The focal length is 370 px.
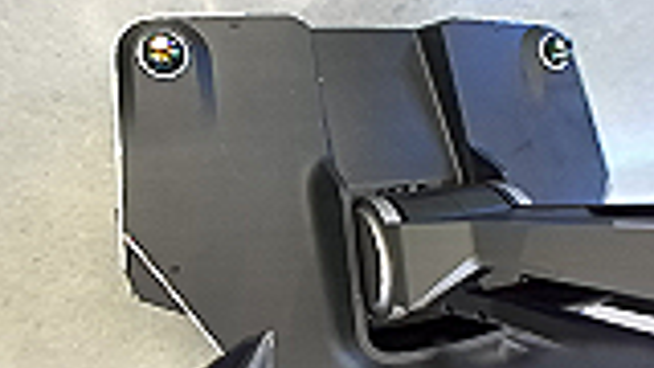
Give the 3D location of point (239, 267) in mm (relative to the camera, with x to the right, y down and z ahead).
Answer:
(-91, 87, 381)

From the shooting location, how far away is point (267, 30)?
17.46 inches

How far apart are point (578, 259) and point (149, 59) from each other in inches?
16.28

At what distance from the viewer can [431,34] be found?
53.6 cm

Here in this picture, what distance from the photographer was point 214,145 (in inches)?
15.79

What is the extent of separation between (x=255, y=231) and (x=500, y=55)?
425mm

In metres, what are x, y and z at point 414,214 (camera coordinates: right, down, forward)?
(0.083, 0.029, 0.351)

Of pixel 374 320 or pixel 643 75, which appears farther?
pixel 643 75

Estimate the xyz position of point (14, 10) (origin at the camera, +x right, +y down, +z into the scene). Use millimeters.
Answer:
(-538, -300, 631)

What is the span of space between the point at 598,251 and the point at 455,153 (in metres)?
0.317

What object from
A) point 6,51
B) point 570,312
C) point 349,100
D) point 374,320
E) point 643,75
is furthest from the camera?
point 643,75

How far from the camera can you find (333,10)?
0.773 meters

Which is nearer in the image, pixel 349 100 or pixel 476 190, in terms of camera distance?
pixel 476 190

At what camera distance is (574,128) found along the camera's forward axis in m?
0.549

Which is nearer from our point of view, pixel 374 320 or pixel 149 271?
pixel 149 271

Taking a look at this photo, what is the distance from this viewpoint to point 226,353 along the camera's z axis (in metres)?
0.105

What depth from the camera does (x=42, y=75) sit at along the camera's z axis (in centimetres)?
63.2

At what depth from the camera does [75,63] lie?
64.6 centimetres

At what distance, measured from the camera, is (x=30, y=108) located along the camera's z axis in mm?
624

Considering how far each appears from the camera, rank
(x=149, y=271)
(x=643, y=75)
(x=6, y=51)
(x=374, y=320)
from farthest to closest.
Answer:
(x=643, y=75), (x=6, y=51), (x=374, y=320), (x=149, y=271)

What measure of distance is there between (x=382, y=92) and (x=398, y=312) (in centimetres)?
29.7

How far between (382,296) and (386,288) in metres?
0.011

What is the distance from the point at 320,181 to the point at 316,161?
0.027 m
